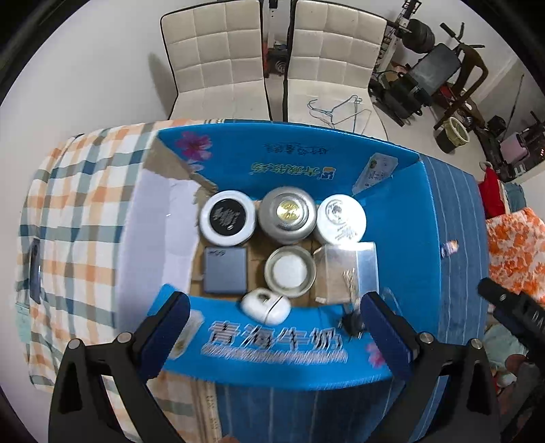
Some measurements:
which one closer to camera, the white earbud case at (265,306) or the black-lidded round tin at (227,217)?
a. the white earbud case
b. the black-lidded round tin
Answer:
a
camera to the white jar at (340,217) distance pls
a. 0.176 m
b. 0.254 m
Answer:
b
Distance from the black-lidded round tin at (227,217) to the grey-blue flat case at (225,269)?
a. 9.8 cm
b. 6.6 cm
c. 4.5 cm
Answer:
b
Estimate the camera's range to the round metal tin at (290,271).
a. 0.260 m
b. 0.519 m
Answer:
a
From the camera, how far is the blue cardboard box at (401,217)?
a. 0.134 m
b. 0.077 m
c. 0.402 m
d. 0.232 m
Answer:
d
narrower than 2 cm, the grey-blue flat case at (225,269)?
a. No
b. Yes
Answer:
a
